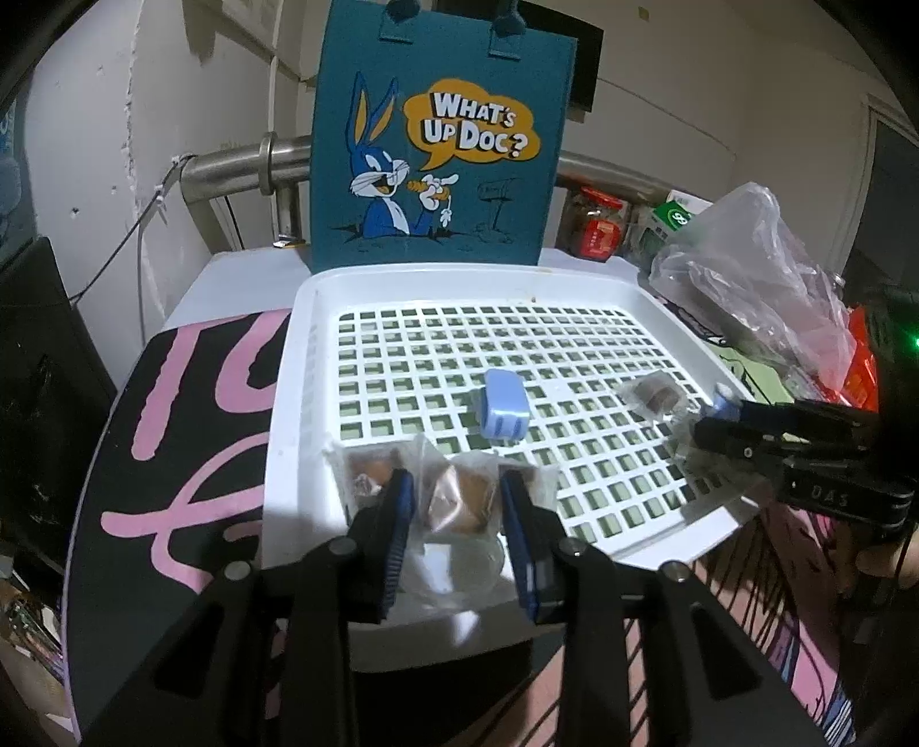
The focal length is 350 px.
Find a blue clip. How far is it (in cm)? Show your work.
Location: (502, 418)
Edge pixels: (481, 402), (529, 408)
Size in pixels = √((529 - 481)² + (408 - 402)²) = 48 px
Physical size ≈ 2.3 cm
Distance from the camera = focal length · physical size / size in pixels = 350 · 2.3 / 48 = 16.8 cm
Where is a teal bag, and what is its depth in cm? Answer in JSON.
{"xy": [438, 120], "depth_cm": 27.3}
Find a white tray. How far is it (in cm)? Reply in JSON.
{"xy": [387, 349], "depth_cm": 22.5}
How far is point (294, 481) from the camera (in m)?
0.120
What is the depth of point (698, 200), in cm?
41.9
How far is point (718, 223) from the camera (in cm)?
31.1
